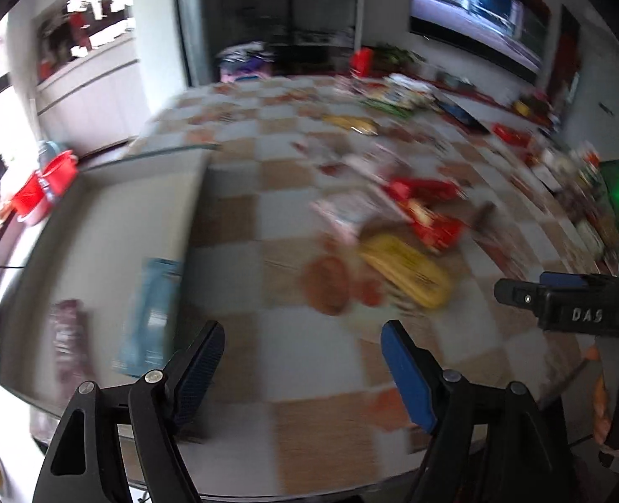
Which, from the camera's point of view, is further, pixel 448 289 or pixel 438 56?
pixel 438 56

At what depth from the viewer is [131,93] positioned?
115.1cm

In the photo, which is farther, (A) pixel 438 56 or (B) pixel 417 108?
(A) pixel 438 56

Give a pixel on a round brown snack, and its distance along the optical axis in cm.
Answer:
(325, 284), 19.4 cm

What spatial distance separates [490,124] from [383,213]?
2.712 metres

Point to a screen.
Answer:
[475, 15]

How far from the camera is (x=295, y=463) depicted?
113mm

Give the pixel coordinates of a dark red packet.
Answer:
[69, 340]

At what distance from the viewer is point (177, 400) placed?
0.196ft

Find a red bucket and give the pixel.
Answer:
(29,195)

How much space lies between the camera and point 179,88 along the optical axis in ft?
3.775

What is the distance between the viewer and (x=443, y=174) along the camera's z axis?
299 millimetres

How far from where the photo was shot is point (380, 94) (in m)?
0.449

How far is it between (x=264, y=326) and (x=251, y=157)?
0.707ft

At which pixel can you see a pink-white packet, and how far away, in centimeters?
(345, 213), 21.6 centimeters

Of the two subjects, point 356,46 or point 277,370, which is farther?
point 356,46

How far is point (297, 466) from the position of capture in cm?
11.2

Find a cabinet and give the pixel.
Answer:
(87, 89)

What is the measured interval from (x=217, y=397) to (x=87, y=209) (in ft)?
0.911

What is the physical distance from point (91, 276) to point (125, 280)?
46 millimetres

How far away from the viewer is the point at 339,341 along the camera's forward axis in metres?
0.166

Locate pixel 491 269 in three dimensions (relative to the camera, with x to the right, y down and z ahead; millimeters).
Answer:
(180, 17, 207)

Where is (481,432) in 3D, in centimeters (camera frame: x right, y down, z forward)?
(12.6, 12.9, 11.8)
